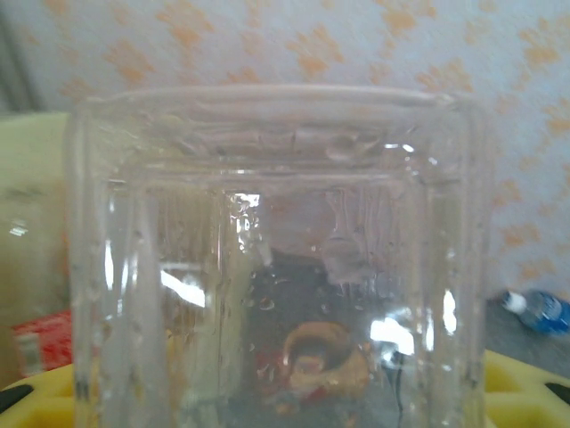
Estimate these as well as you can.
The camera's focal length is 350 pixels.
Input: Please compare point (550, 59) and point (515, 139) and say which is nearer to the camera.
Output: point (550, 59)
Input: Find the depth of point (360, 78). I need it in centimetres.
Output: 38.6 cm
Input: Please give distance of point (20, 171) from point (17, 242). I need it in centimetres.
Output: 6.8 cm
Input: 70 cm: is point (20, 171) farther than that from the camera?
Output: nope
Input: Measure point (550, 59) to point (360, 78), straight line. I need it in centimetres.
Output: 18.3 cm
